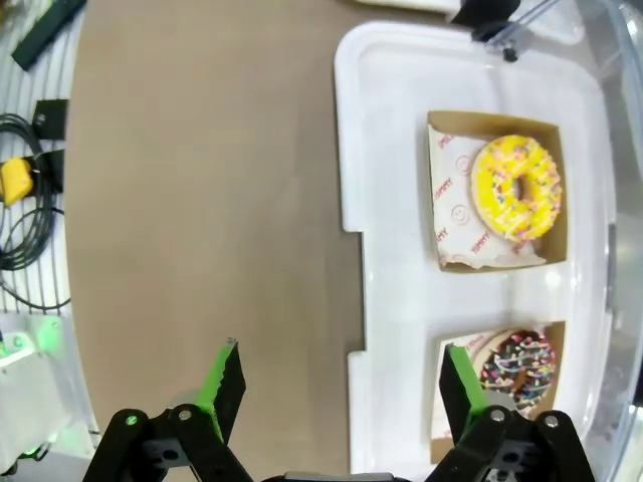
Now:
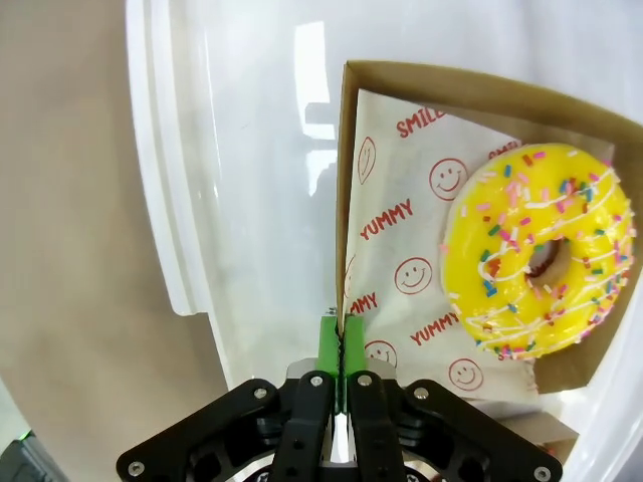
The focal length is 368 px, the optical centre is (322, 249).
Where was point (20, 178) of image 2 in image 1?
[210, 141]
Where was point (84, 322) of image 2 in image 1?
[241, 257]
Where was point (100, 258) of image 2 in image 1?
[279, 204]
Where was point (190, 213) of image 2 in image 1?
[369, 171]
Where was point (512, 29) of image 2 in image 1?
[505, 106]
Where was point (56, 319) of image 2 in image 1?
[207, 258]
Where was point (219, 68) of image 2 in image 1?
[385, 105]
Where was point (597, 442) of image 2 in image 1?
[577, 356]
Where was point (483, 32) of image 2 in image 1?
[494, 107]
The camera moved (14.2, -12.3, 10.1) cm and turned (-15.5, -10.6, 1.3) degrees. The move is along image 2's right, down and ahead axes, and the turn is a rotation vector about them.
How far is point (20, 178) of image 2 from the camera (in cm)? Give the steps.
Match in image 1: (210, 141)
Lens distortion: too large to triangulate
Depth ≈ 17.0 cm
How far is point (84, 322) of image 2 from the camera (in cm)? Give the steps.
Match in image 1: (241, 257)
Lens distortion: too large to triangulate
Depth ≈ 20.1 cm
